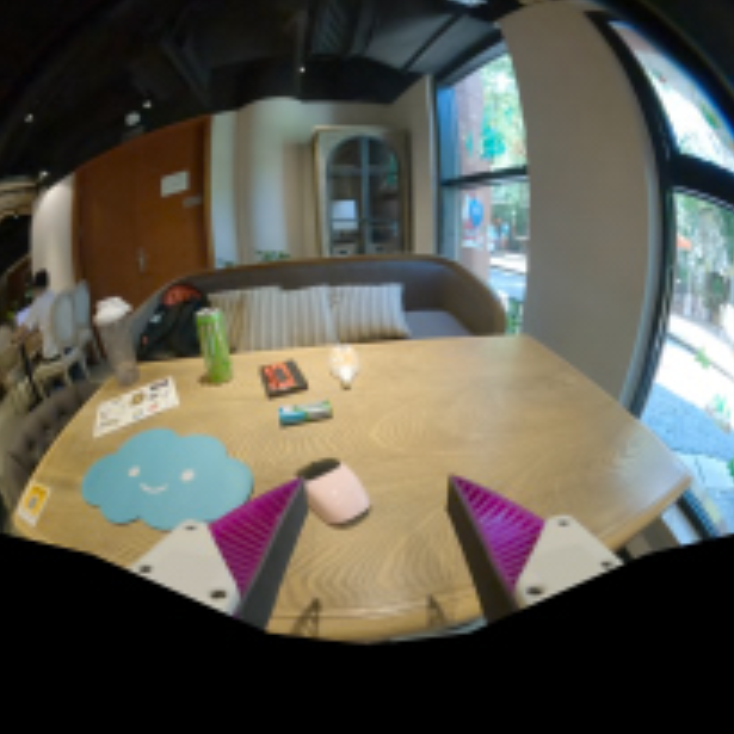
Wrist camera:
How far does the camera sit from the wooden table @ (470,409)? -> 50.3 centimetres
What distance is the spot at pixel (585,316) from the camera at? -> 99.3 centimetres
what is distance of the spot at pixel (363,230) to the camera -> 255.2 centimetres
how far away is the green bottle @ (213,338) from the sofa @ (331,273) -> 113.5 centimetres
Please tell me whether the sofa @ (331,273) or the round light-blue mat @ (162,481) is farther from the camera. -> The sofa
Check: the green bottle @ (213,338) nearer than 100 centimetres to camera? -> Yes
